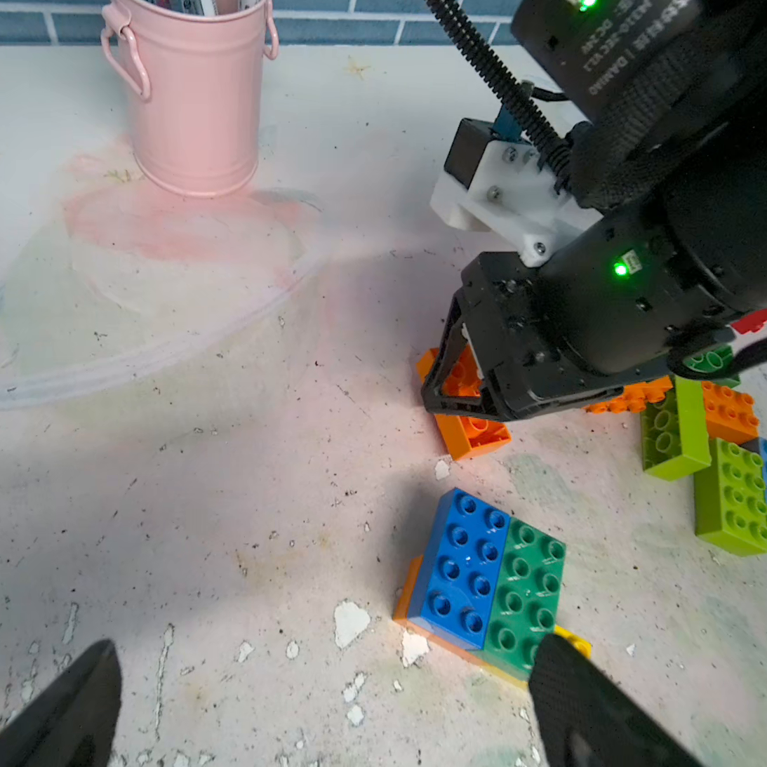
Sideways and up-down adjustment to point the claw at the pink cup?
(1) 3.0 inches to the right / 4.6 inches up (2) 3.0 inches to the right / 4.6 inches down (3) 3.0 inches to the left / 4.6 inches down (4) 3.0 inches to the left / 4.6 inches up
(4) 3.0 inches to the left / 4.6 inches up

left or right to line up w/ the blue brick at (x=462, y=558)?
(1) right (2) left
(1) right

Relative to the TCP, is the orange brick at (x=732, y=423) off to the right?
(1) Yes (2) No
(1) Yes

What direction, left or right, puts the gripper in line with the green brick at (x=728, y=484)?
(1) left (2) right
(2) right

